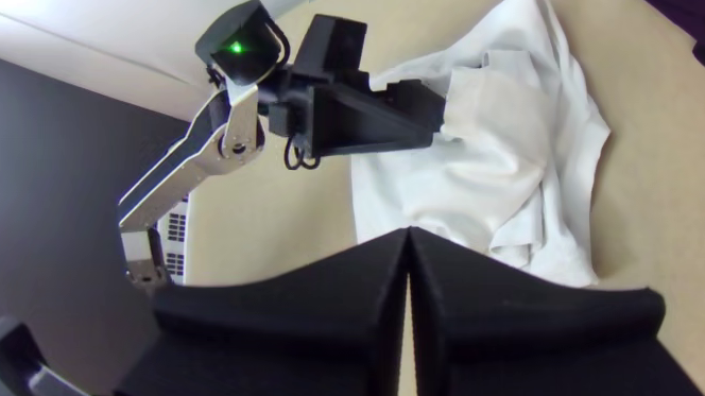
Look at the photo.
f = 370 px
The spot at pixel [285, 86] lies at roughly 30.6 centimeters from the camera.
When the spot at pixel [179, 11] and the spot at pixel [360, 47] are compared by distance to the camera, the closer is the spot at pixel [360, 47].
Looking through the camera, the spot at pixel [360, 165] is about 42.6 centimeters away.
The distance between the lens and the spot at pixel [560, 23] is 28.8 centimeters.
